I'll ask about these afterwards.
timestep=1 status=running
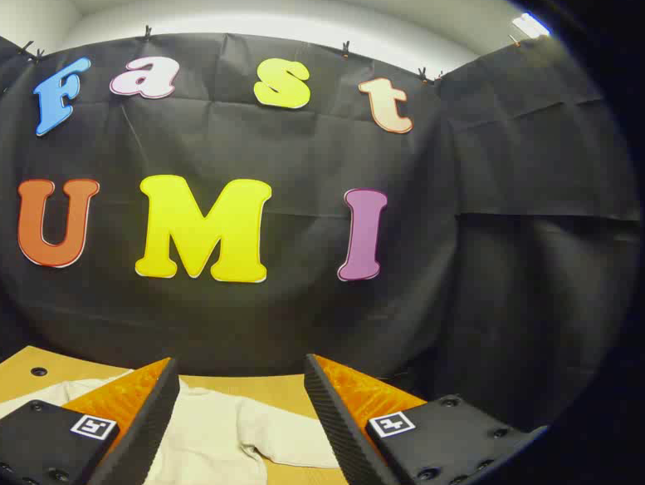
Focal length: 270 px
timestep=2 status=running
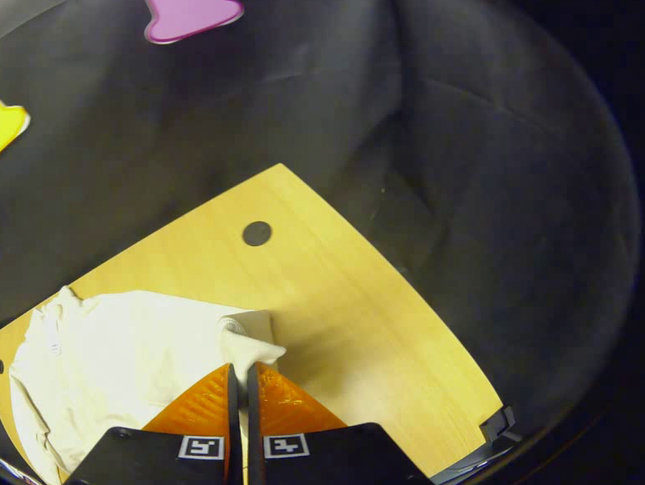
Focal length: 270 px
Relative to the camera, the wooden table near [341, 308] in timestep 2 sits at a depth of 0.391 metres.
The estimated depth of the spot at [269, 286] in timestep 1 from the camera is 0.766 metres.
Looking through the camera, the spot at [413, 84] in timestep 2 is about 0.504 metres away.
